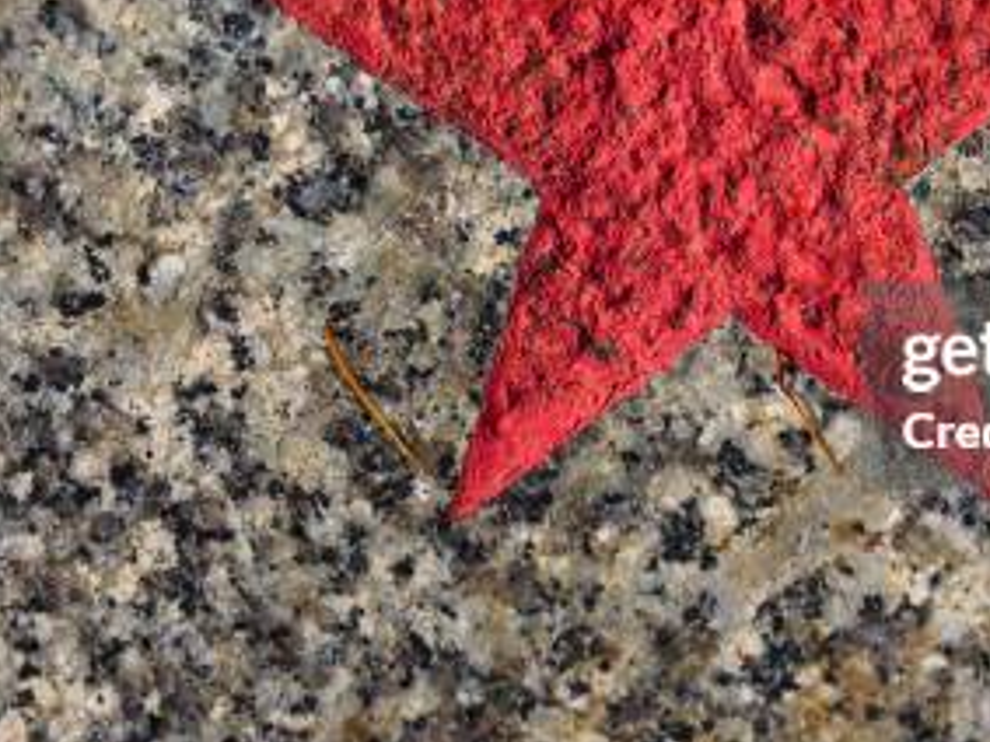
The length of the small twig on stone located at (x=372, y=404) is about 1.8 cm.
From where the picture was taken, the small twig on stone located at (x=372, y=404) is about 24.0 cm away.
